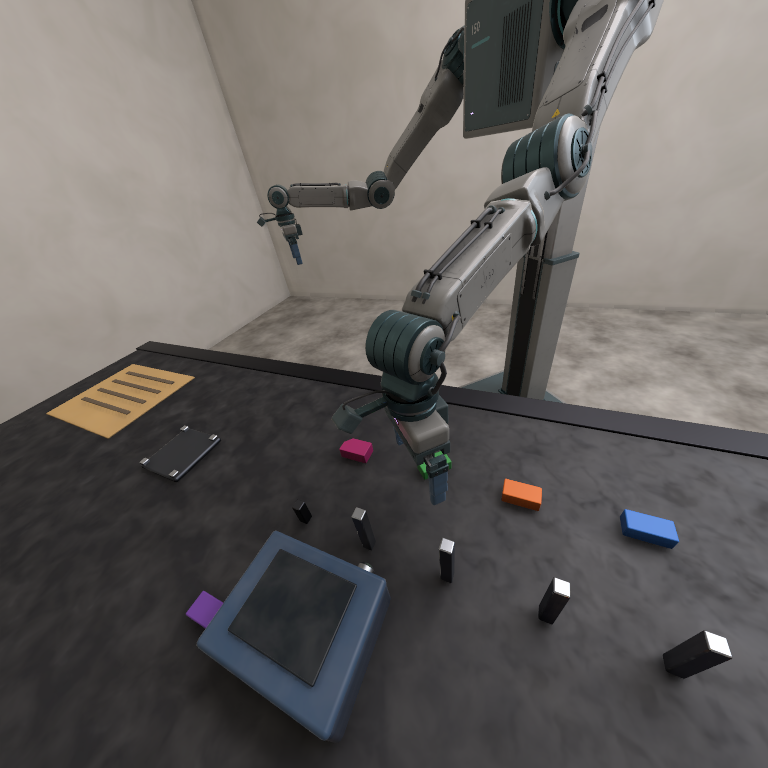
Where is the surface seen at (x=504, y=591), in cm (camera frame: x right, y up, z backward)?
(15.6, -26.8, -39.0)

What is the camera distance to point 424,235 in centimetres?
272.8

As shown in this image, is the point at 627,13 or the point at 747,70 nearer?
the point at 627,13

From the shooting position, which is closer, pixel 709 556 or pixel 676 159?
pixel 709 556

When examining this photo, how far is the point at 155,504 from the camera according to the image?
0.574 metres

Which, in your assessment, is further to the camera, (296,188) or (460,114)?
(460,114)

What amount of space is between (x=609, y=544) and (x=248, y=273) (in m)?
3.578

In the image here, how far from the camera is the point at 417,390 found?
1.092ft

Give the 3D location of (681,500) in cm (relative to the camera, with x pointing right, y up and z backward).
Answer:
(44.2, -17.3, -44.8)

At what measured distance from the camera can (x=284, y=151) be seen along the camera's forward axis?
277.5 centimetres

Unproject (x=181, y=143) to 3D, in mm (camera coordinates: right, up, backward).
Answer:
(-1645, 1953, -2449)

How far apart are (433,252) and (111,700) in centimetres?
300.7

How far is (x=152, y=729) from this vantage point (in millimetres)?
334

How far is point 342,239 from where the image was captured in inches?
120.94

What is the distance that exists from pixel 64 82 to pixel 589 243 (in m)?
3.604

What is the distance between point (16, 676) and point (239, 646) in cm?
33.4

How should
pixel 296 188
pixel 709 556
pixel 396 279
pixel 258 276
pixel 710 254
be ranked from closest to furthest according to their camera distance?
pixel 709 556
pixel 296 188
pixel 710 254
pixel 396 279
pixel 258 276

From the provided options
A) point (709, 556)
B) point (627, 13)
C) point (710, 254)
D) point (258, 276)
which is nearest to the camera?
point (709, 556)

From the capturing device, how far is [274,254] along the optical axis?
11.438 feet

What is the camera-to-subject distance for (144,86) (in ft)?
7.148

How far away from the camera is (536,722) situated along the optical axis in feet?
0.986

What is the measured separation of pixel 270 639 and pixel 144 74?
3.495m

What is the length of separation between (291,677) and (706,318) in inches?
124.89
